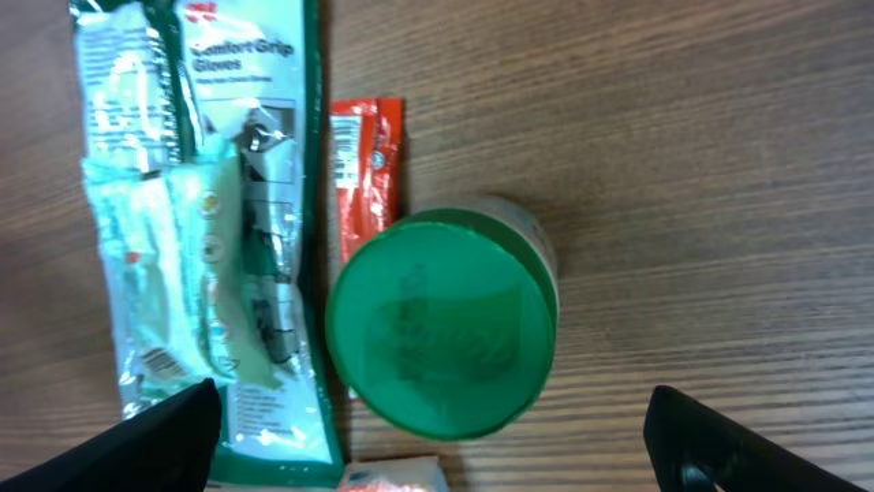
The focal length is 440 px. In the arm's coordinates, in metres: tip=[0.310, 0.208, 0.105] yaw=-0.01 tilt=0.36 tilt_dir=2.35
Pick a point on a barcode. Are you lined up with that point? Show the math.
Barcode: pixel (344, 123)
Where the gripper would land: (458, 354)
Error right in the image ≈ -0.070 m
Error up in the image ≈ 0.068 m
Image right, in the arm's axes = (cos(yaw), sin(yaw)) = (cos(-0.01), sin(-0.01)) = (1.000, -0.010)
Image up, in the arm's axes = (-sin(yaw), cos(yaw)) = (0.010, 1.000)
Move = error right · image right + error up · image up = -0.070 · (1.000, -0.010) + 0.068 · (0.010, 1.000) = (-0.069, 0.069) m
New position = tip + move = (0.310, 0.208) + (-0.069, 0.069) = (0.241, 0.277) m
Length of the move = √((-0.069)² + 0.069²) = 0.098 m
Lined up (within 0.02 m)? 0.098 ≥ 0.02, so no
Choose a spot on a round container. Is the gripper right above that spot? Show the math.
Round container: pixel (444, 301)
Where the gripper would land: (458, 354)
Error right in the image ≈ -0.004 m
Error up in the image ≈ 0.015 m
Image right, in the arm's axes = (cos(yaw), sin(yaw)) = (cos(-0.01), sin(-0.01)) = (1.000, -0.010)
Image up, in the arm's axes = (-sin(yaw), cos(yaw)) = (0.010, 1.000)
Move = error right · image right + error up · image up = -0.004 · (1.000, -0.010) + 0.015 · (0.010, 1.000) = (-0.004, 0.015) m
New position = tip + move = (0.310, 0.208) + (-0.004, 0.015) = (0.306, 0.223) m
Length of the move = √((-0.004)² + 0.015²) = 0.016 m
Lined up (within 0.02 m)? 0.016 < 0.02, so yes
